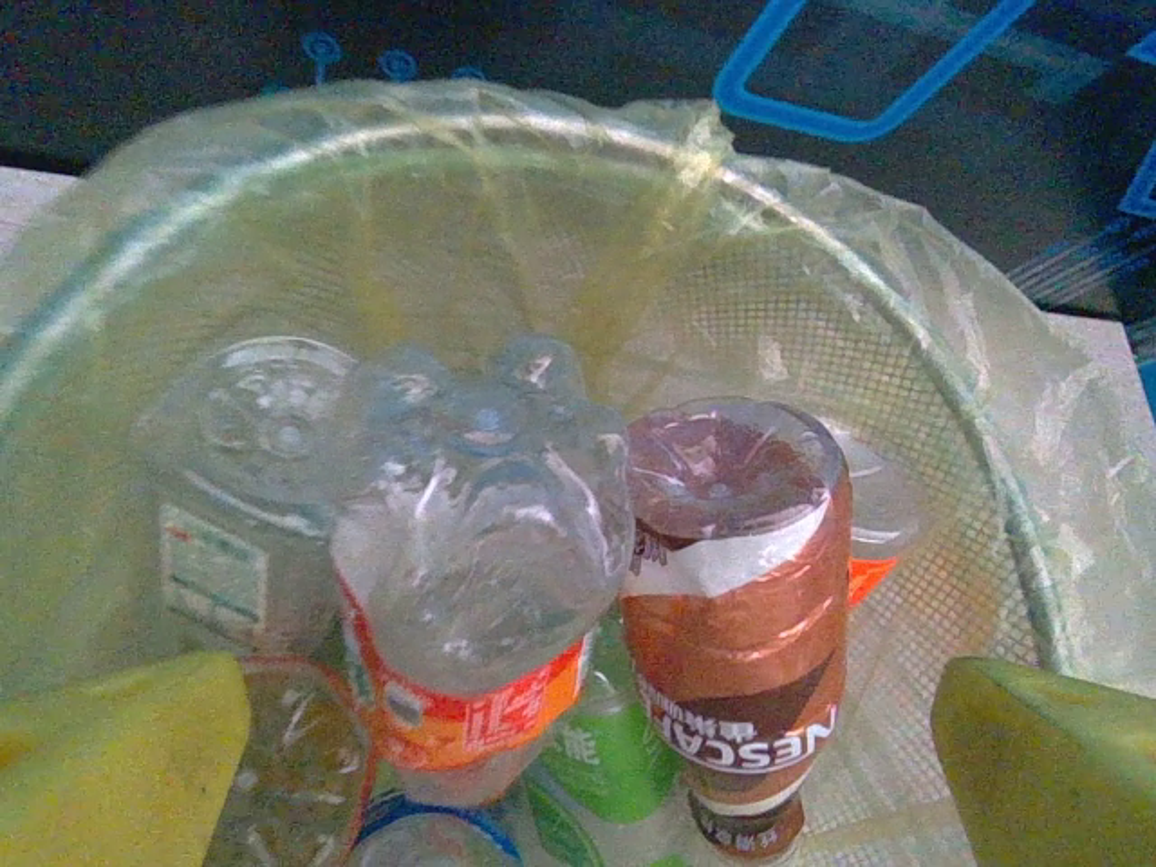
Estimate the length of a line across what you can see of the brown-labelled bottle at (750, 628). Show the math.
True size ~ 5.1 cm
Edge pixels: (624, 623), (846, 633)
Size in the image = sqrt((846 - 624)**2 + (633 - 623)**2) = 222 px
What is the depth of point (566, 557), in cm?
13.2
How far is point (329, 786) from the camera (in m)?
0.182
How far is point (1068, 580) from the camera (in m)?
0.192
